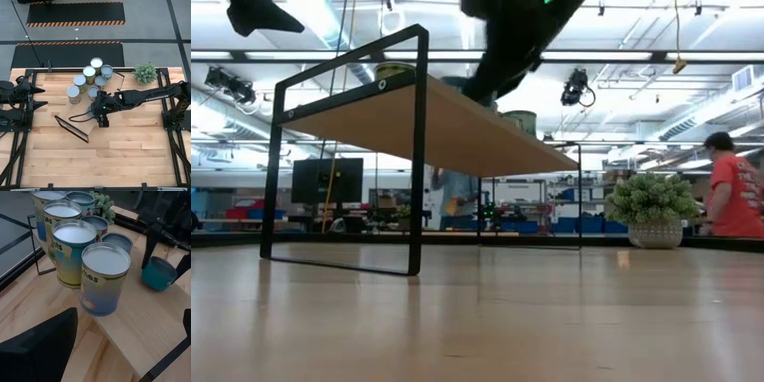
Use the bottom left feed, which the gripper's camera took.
In the gripper frame, the vertical correction needed to align with the shelf board at x=144, y=323 is 10.3 centimetres down.
Looking down the gripper's axis, the fingertips are behind the shelf board at x=144, y=323 by 16.1 centimetres.
To grasp the teal can at x=158, y=275, the jaws have to slide right.
Moving straight along its axis, the tool tip reaches the level of the teal can at x=158, y=275 after 21.9 centimetres.
In the left-right direction, the shelf board at x=144, y=323 is displaced from the claw by 3.3 centimetres to the right.
